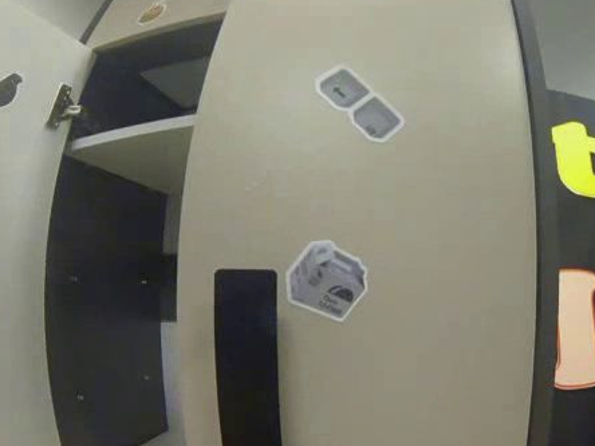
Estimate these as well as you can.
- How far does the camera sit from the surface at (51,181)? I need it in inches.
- Roughly 18 inches from the viewpoint.
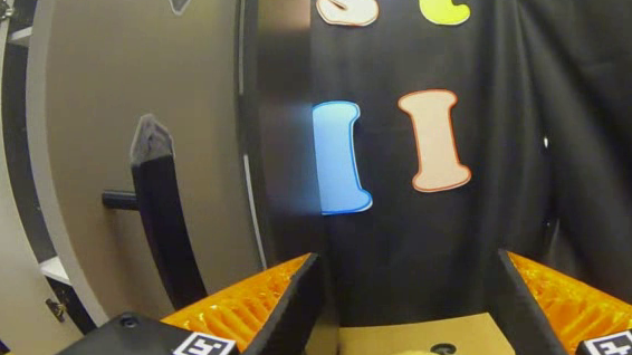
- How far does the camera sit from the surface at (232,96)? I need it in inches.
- Roughly 13 inches from the viewpoint.
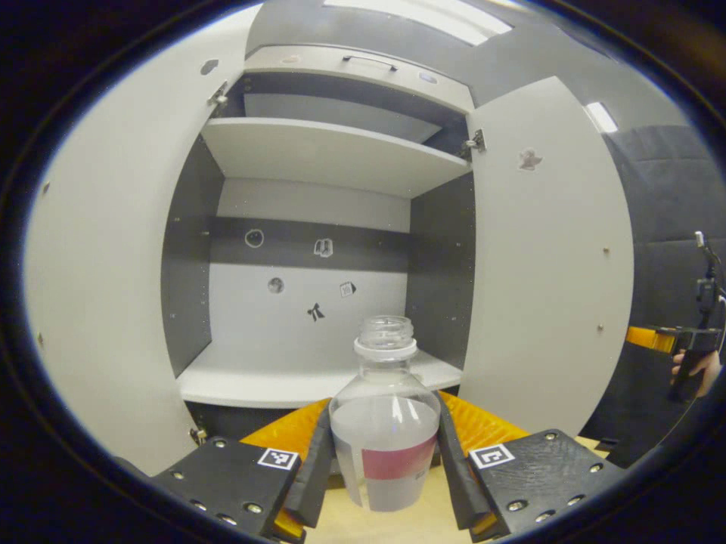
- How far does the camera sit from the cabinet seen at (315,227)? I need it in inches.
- Roughly 23 inches from the viewpoint.
